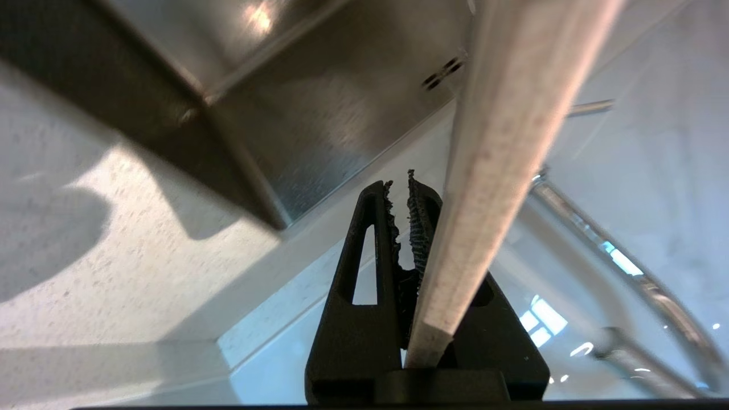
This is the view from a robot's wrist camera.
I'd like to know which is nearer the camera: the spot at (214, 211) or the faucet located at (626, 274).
the spot at (214, 211)
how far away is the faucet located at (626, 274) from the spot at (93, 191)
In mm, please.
434 millimetres
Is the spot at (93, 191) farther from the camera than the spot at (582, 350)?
no
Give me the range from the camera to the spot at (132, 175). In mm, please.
197 millimetres
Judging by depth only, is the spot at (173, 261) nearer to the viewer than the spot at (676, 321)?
yes
